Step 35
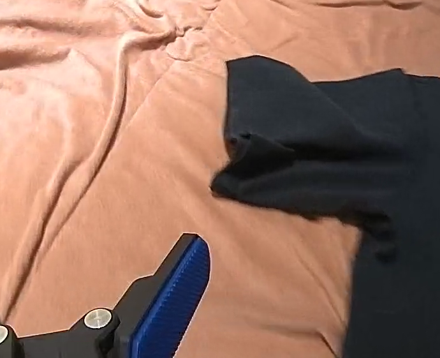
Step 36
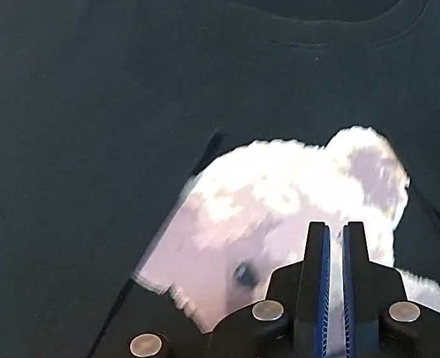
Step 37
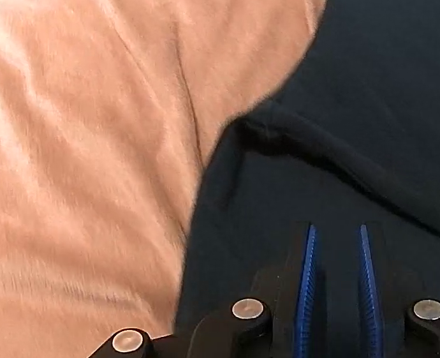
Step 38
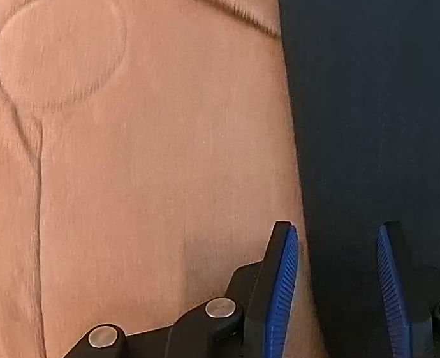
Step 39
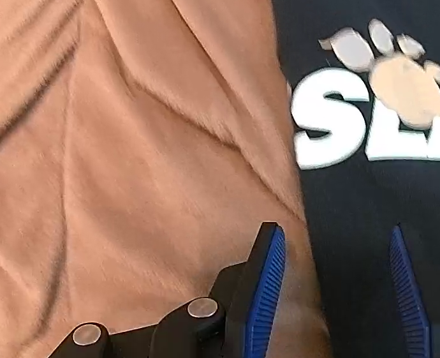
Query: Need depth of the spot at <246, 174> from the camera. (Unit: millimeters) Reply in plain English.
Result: Approximately 150 mm.
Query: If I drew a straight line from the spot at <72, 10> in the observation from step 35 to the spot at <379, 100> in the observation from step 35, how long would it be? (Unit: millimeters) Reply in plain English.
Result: Approximately 349 mm.
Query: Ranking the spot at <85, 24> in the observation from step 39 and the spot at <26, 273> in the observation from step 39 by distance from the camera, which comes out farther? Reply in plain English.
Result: That would be the spot at <85, 24> in the observation from step 39.
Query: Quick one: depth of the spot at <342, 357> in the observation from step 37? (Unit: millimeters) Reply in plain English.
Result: Somewhere near 139 mm.
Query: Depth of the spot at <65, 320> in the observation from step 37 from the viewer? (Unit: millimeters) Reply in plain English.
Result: Depth: 150 mm.
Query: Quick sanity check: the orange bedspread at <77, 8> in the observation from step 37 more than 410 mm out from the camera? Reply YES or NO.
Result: NO
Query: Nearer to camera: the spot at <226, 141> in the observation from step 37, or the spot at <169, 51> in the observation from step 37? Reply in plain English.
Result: The nearer one is the spot at <226, 141> in the observation from step 37.
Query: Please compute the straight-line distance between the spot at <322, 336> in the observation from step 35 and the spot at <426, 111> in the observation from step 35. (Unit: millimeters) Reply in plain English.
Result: Approximately 253 mm.
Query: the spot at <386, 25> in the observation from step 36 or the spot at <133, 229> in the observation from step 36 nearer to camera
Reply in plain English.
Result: Should be the spot at <133, 229> in the observation from step 36.
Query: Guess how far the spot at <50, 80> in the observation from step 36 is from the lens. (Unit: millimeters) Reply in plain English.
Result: Close to 176 mm.
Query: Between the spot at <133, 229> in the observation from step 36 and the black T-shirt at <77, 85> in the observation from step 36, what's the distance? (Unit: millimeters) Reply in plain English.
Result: 73 mm or so.
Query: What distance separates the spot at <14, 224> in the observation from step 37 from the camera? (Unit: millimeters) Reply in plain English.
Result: I'd estimate 164 mm.
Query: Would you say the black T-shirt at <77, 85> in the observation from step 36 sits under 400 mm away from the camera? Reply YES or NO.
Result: YES
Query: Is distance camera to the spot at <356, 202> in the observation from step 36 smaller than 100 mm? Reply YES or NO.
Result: NO
